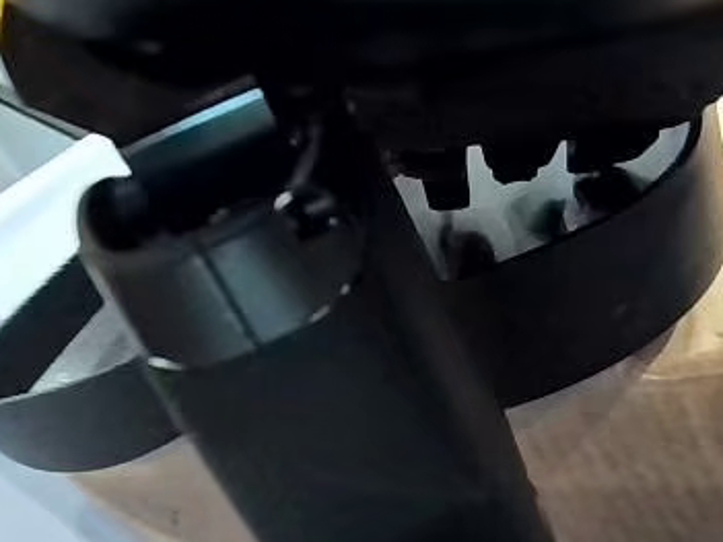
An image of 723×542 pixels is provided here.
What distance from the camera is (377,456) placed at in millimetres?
64

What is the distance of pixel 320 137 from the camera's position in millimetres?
61

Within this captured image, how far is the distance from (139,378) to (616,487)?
0.115m

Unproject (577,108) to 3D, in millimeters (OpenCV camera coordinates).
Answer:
(23, -17, 64)

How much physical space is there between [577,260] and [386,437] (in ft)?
0.180

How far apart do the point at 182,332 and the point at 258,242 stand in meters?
0.011

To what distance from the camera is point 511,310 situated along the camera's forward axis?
105 mm

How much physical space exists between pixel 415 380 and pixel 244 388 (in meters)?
0.017

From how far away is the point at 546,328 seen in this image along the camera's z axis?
0.347 ft

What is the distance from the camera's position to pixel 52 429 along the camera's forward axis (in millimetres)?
164

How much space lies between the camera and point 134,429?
0.161m

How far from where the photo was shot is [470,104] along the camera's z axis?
0.212ft

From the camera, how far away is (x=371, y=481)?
0.213 feet

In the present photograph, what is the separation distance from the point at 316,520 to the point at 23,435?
132 millimetres

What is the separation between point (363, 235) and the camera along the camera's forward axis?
60mm

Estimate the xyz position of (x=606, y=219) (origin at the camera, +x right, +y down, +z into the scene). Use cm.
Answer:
(4.1, -0.9, 10.1)

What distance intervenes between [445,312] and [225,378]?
25mm

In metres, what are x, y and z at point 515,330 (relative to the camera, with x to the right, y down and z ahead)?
(0.027, 0.010, 0.106)
